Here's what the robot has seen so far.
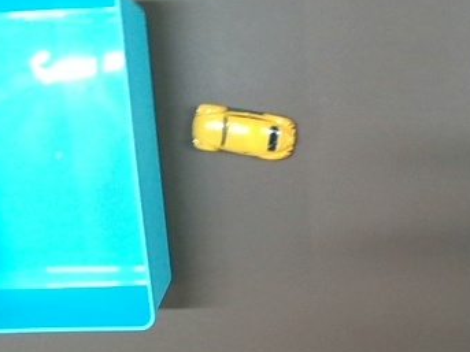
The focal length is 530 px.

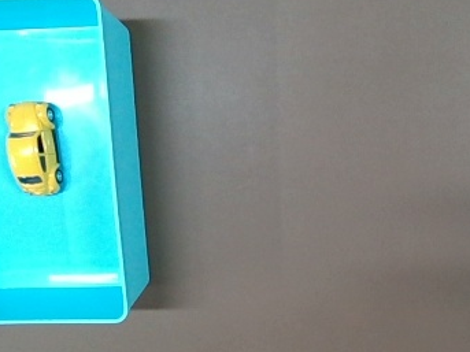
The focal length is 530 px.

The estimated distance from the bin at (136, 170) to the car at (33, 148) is eleven centimetres.
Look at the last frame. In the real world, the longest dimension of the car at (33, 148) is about ten centimetres.
